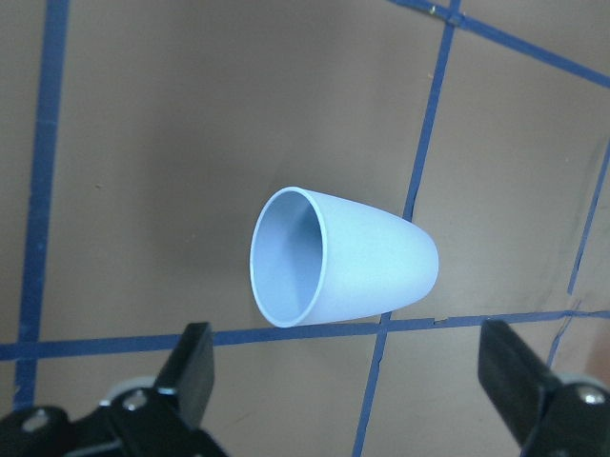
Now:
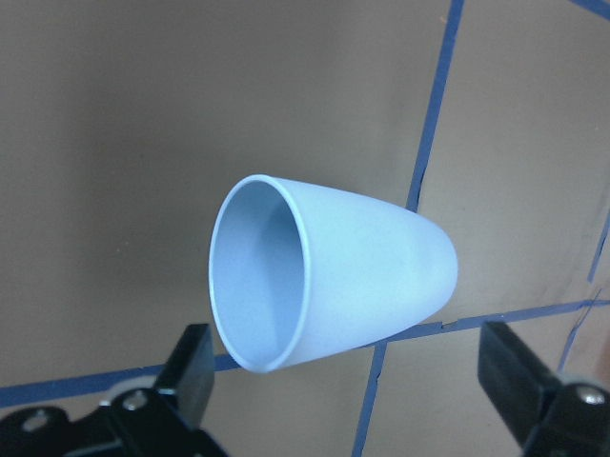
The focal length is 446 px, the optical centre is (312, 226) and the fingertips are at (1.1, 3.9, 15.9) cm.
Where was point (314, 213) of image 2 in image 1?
[332, 216]
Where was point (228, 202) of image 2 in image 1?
[268, 206]
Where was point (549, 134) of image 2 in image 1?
[524, 165]
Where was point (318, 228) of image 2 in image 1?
[335, 226]
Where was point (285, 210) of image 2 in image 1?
[310, 214]
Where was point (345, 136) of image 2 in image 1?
[355, 161]
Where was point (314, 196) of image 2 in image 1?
[332, 204]
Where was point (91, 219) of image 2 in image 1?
[166, 219]
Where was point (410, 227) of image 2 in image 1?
[404, 231]
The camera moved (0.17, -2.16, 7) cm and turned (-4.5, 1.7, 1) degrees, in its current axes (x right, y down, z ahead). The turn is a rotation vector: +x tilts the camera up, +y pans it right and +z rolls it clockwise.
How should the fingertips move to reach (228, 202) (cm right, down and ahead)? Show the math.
In image 1: (268, 206)
Lens distortion: small
Without the rotation = (268, 206) rotated by (4.5, -1.7, -1) degrees = (254, 171)
Disparity in y = 171 - 202 = -31 px
Pixels from centre = 171 - 226 = -55 px
Depth = (focal length * move down - pixels from centre * move ahead) / disparity = (446 * (-2.16) - (-55) * 7) / (-31) = (-963.36 - (-385)) / (-31) = -578.36 / (-31) = 18.7 cm
Right of the camera = (x - centre x) * depth / focal length = (228 - 312) * 18.7 / 446 = -3.5 cm
Down from the camera = (y - centre y) * depth / focal length = (202 - 226) * 18.7 / 446 = -1.0 cm
Offset = (right, down, depth) - fingertips = (-3.5, -1.0, 18.7) - (1.1, 3.9, 15.9) = (-4.6, -4.9, 2.8) cm
Would closing now pinch that exact spot? no
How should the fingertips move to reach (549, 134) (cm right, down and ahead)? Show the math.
In image 1: (524, 165)
Lens distortion: small
Without the rotation = (524, 165) rotated by (4.5, -1.7, -1) degrees = (509, 126)
Disparity in x = 509 - 549 = -40 px
Pixels from centre = 509 - 312 = 197 px
Depth = (focal length * move right - pixels from centre * move ahead) / disparity = (446 * 0.17 - 197 * 7) / (-40) = (75.82 - 1379) / (-40) = -1303.18 / (-40) = 32.6 cm
Right of the camera = (x - centre x) * depth / focal length = (549 - 312) * 32.6 / 446 = 17.3 cm
Down from the camera = (y - centre y) * depth / focal length = (134 - 226) * 32.6 / 446 = -6.7 cm
Offset = (right, down, depth) - fingertips = (17.3, -6.7, 32.6) - (1.1, 3.9, 15.9) = (16.2, -10.6, 16.7) cm
Would closing now pinch that exact spot? no
